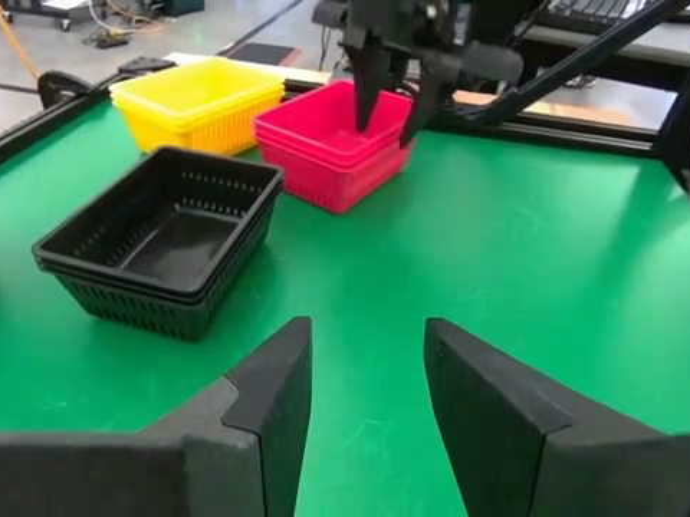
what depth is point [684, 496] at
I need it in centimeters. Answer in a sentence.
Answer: From the lens, point [684, 496] is about 3.9 centimeters away.
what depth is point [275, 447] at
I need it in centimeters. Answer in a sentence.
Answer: From the lens, point [275, 447] is about 6.9 centimeters away.
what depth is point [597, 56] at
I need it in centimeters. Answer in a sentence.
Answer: From the lens, point [597, 56] is about 53.5 centimeters away.
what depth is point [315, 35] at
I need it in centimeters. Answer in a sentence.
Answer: From the lens, point [315, 35] is about 388.9 centimeters away.
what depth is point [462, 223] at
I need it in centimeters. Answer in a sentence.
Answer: From the lens, point [462, 223] is about 44.6 centimeters away.
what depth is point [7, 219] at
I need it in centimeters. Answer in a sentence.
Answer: From the lens, point [7, 219] is about 39.7 centimeters away.
